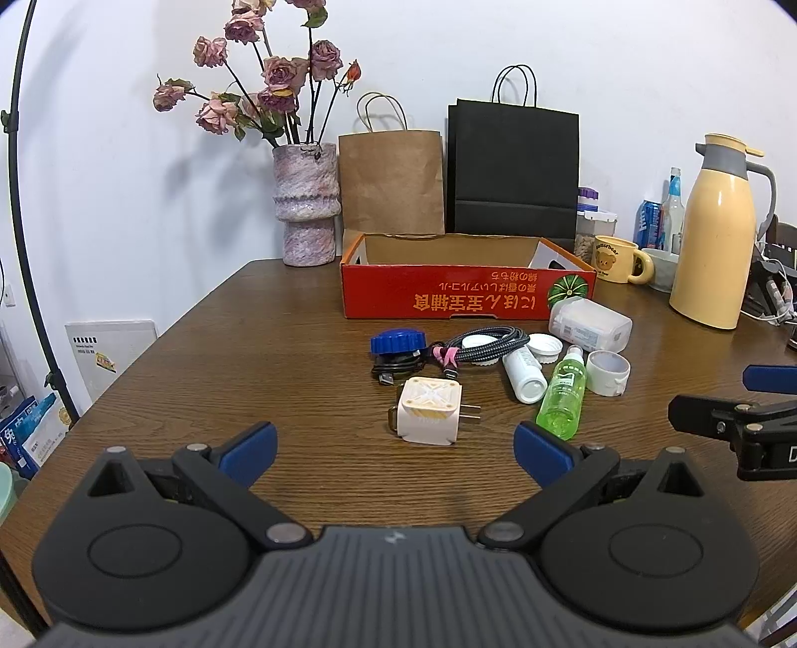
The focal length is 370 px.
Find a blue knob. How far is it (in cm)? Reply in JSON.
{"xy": [397, 340], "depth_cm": 34.4}
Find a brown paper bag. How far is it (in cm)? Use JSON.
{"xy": [391, 172], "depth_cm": 68.9}
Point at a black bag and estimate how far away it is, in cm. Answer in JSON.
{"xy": [513, 158], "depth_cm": 63.1}
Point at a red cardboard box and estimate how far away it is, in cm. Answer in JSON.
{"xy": [447, 275], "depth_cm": 43.9}
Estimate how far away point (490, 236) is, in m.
0.640
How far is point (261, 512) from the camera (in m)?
0.064
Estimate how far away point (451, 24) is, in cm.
59.8
